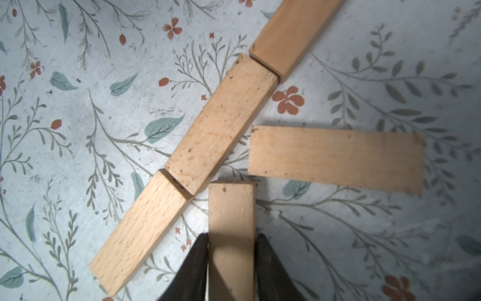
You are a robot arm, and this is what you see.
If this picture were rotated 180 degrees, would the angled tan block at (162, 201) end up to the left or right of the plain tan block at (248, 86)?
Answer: right
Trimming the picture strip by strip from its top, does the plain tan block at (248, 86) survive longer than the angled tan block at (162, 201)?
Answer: no
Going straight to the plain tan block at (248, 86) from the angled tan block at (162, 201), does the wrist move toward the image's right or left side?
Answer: right
